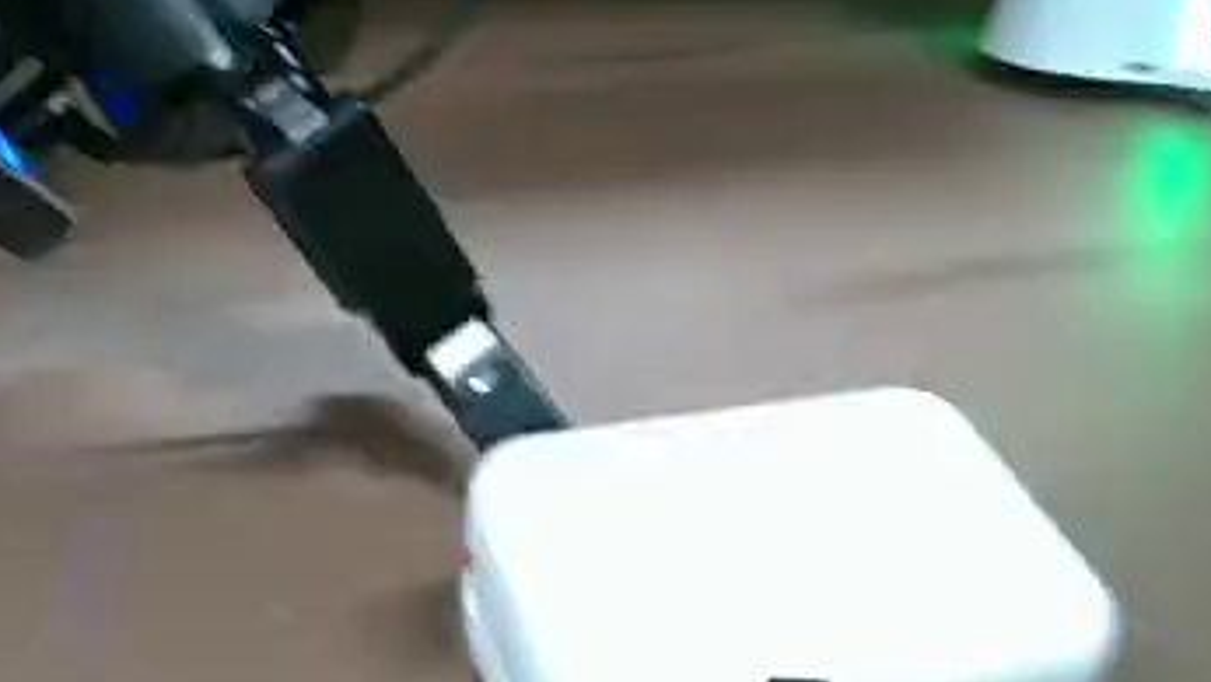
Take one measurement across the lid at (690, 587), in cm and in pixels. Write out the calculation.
Actual span ~ 10.9 cm
Endpoints: (485, 619), (1056, 531)
Apparent span = sqrt((1056 - 485)**2 + (619 - 531)**2) = 578 px
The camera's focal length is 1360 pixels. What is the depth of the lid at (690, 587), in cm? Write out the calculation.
Distance = focal length * actual span / apparent span = 1360 * 10.9 / 578 = 25.6 cm
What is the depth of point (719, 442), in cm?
27.6
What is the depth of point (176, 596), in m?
0.31
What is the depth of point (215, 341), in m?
0.44
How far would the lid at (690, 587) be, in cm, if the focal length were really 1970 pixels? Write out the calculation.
Distance = focal length * actual span / apparent span = 1970 * 10.9 / 578 = 37.2 cm
